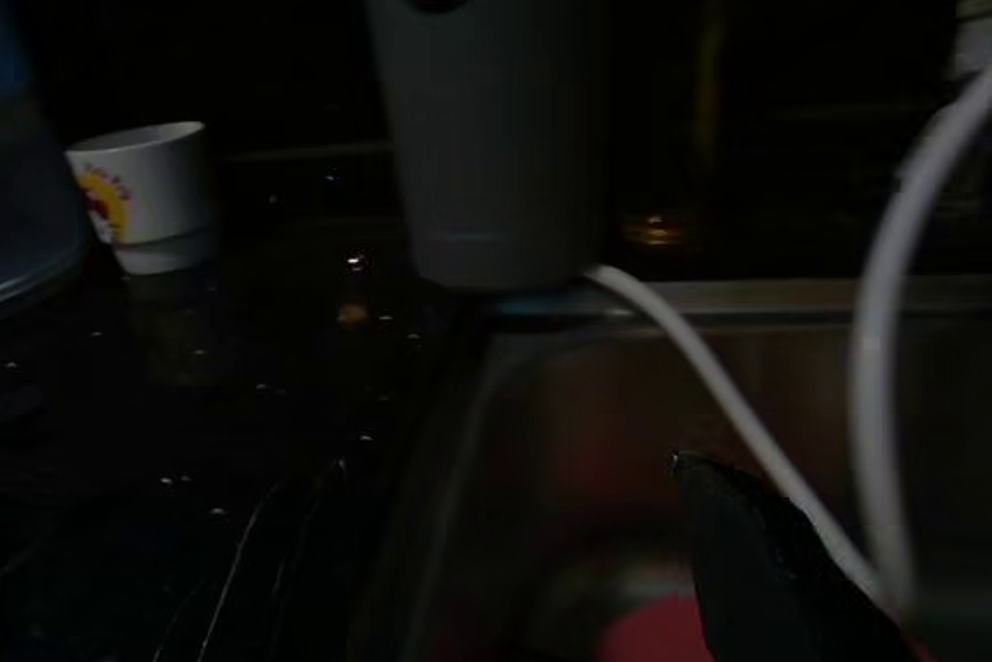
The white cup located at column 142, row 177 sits 16.7 inches from the camera.
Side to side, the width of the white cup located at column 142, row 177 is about 2.9 inches.
